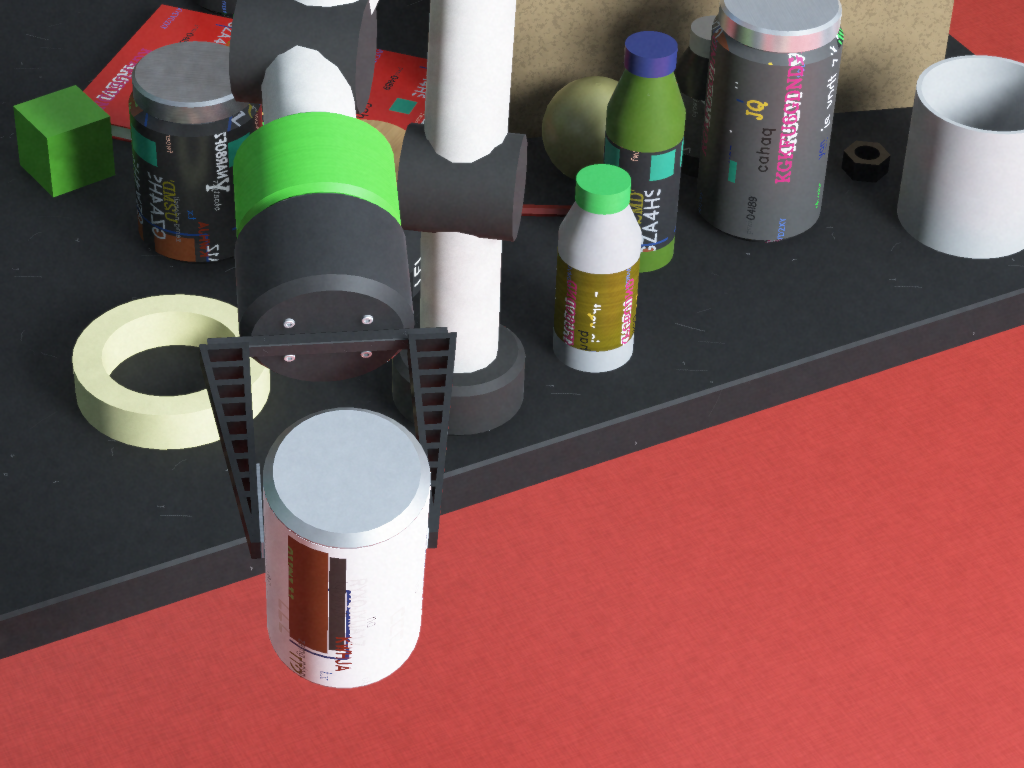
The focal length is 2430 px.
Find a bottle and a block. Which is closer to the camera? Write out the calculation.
Bottle: at (597, 273), depth: about 133.9 cm
Block: at (64, 140), depth: about 148.2 cm
Depths: 133.9 < 148.2
Answer: bottle
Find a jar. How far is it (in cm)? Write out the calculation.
Pixel: (187, 150)
Opposite edges: (195, 41), (195, 263)
Span in pixels = 263 - 41 = 222 px
Physical span: about 13.0 cm
Distance from the camera = focal length * physical span / span in pixels = 2430 * 13.0 / 222 = 142.3 cm
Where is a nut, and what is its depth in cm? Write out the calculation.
Pixel: (865, 161)
Opposite edges: (843, 159), (888, 163)
Span in pixels = sqrt((888 - 843)^2 + (163 - 159)^2) = 45 px
Physical span: about 2.8 cm
Distance from the camera = focal length * physical span / span in pixels = 2430 * 2.8 / 45 = 151.2 cm
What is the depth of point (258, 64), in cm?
114.2
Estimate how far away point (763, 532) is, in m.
2.35
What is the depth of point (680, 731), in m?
2.14
